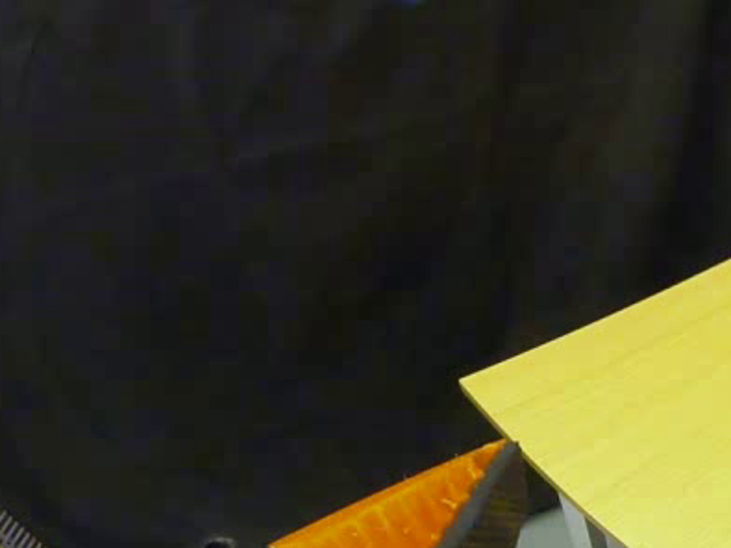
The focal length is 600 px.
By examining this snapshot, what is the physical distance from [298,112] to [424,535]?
57.1 cm

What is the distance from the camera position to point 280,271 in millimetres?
698

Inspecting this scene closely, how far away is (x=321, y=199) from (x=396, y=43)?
20.6 centimetres

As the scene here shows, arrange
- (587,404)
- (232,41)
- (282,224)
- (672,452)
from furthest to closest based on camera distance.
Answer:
(282,224) → (232,41) → (587,404) → (672,452)

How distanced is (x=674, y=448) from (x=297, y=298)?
462mm

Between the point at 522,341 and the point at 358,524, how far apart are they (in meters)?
0.736

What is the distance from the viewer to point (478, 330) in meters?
0.790

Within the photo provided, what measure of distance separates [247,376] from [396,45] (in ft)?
1.570

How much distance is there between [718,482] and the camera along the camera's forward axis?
353 millimetres

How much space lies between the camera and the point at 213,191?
0.643 m

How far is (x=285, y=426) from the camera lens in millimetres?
800

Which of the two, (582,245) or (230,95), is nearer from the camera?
(230,95)

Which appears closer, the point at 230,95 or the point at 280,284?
the point at 230,95

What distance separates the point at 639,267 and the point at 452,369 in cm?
31.8

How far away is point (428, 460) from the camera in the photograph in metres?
0.873

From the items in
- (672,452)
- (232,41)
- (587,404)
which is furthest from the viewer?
(232,41)

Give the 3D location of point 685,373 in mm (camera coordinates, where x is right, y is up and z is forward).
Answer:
(271, -106, 459)

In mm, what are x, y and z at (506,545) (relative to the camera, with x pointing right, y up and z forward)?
(25, -75, 130)

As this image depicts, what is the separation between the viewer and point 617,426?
43.3 cm

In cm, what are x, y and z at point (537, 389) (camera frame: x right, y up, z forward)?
(14.3, -11.6, 49.7)

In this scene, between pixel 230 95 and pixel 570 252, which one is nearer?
pixel 230 95

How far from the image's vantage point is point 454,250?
0.731 metres

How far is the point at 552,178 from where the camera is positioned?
71.1 centimetres
